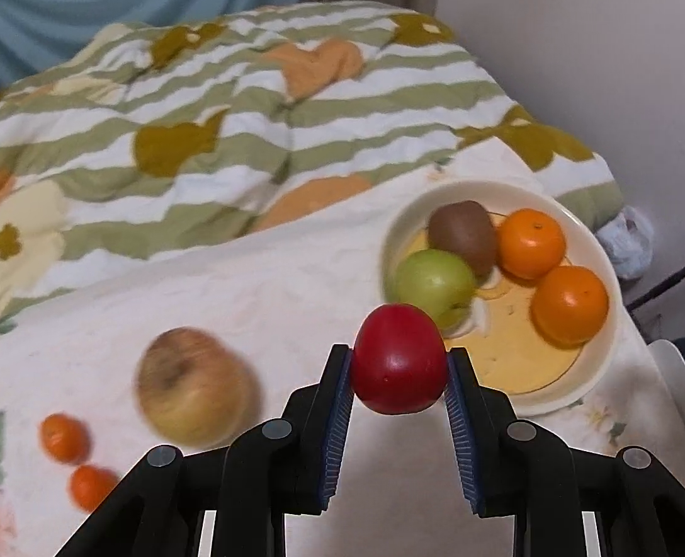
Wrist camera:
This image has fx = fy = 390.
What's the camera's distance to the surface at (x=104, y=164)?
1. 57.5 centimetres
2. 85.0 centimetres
1
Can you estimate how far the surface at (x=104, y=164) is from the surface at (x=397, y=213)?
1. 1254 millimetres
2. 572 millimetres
2
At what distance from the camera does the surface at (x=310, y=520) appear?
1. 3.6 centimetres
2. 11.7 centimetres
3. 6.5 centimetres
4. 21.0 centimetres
4
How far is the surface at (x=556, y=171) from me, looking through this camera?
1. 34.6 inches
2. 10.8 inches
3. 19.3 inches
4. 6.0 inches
3
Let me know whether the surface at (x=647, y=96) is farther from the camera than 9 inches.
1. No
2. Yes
2
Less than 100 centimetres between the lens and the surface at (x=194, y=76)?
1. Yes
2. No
1
